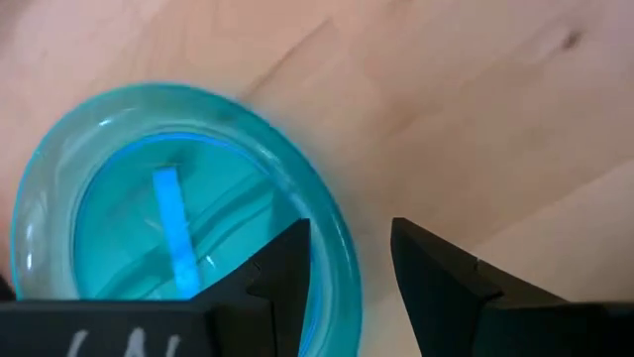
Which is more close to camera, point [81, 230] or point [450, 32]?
Point [450, 32]
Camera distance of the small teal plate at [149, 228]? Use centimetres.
14 centimeters
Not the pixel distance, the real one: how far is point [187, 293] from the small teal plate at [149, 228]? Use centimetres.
3 centimeters
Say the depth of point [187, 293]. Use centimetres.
14 centimeters
